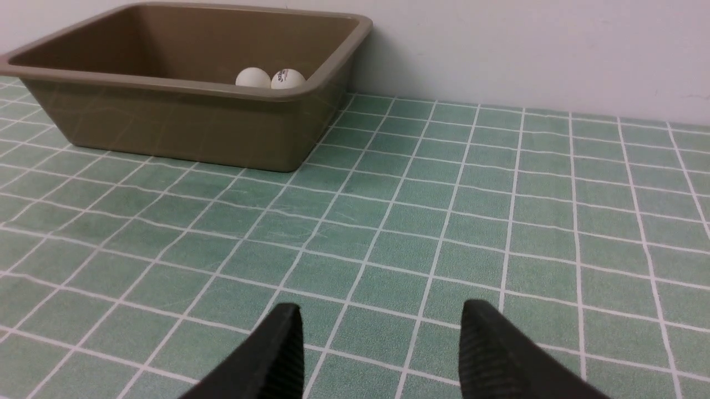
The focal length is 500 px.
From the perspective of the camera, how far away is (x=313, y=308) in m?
0.33

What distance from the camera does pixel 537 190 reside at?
17.33 inches

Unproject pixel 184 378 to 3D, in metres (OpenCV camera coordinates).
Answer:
(-0.103, 0.097, 0.288)

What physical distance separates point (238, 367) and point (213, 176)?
39.7 cm

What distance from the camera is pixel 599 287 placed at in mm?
343

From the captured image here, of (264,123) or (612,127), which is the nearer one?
(264,123)

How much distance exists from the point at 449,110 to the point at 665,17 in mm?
226

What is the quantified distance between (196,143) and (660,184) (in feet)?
1.37

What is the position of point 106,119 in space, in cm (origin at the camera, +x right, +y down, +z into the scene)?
(-24.1, -8.2, 47.0)

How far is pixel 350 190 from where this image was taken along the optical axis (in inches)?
17.42

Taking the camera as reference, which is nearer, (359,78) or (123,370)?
(123,370)

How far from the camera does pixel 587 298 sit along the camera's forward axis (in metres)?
0.34

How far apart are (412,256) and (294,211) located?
0.360 feet

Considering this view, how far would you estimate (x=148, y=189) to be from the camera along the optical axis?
1.460ft

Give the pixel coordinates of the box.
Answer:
(167, 128)

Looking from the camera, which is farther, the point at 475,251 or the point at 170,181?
the point at 170,181

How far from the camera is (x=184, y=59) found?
2.033ft

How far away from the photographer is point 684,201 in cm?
42.4
